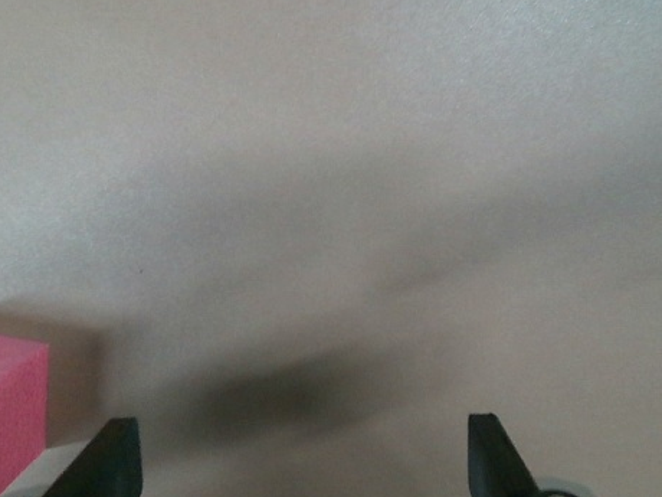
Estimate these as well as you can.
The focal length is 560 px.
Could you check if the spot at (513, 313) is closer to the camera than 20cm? no
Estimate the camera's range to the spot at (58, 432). about 28.9cm
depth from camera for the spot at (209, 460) about 28.4cm
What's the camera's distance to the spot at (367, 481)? about 27.8cm
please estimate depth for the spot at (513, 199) about 23.8cm
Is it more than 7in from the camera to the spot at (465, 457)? yes
